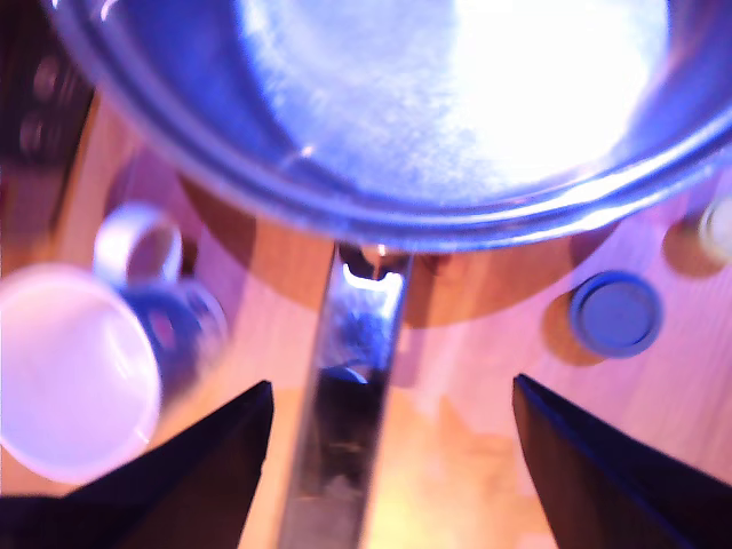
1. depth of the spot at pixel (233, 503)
10.7 cm.
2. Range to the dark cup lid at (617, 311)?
22.1 cm.
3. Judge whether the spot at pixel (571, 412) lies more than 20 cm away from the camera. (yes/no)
No.
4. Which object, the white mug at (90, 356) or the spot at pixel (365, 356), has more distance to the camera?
The white mug at (90, 356).
